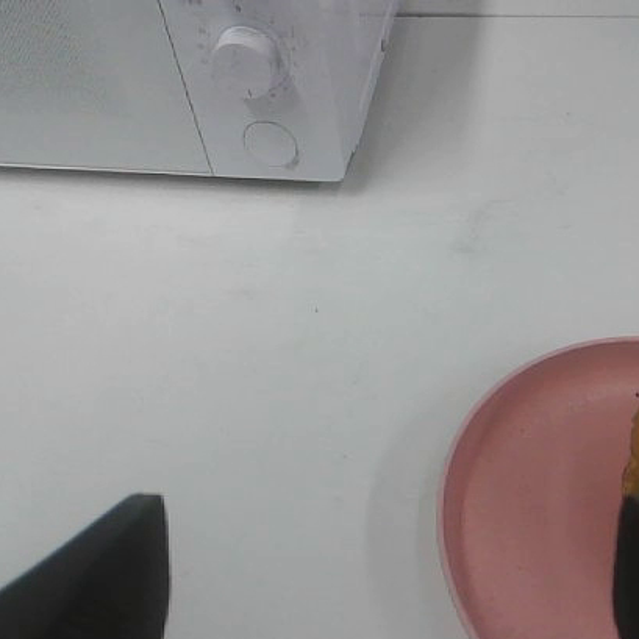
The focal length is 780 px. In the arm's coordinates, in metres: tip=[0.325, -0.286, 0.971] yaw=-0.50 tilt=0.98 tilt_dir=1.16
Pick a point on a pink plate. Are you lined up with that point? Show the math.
Pink plate: pixel (527, 533)
Spot straight below the gripper: below the picture
Error right in the picture ≈ 0.037 m
Error up in the picture ≈ 0.094 m
Picture right, in the arm's axes = (cos(yaw), sin(yaw)) = (cos(-0.50), sin(-0.50)) = (0.878, -0.479)
Picture up, in the arm's axes = (-sin(yaw), cos(yaw)) = (0.479, 0.878)
Move = error right * picture right + error up * picture up = 0.037 * (0.878, -0.479) + 0.094 * (0.479, 0.878) = (0.078, 0.065) m
New position = tip + move = (0.325, -0.286) + (0.078, 0.065) = (0.403, -0.221) m
Length of the move = sqrt(0.078^2 + 0.065^2) = 0.102 m
Lined up (within 0.02 m)? 0.102 >= 0.02, so no
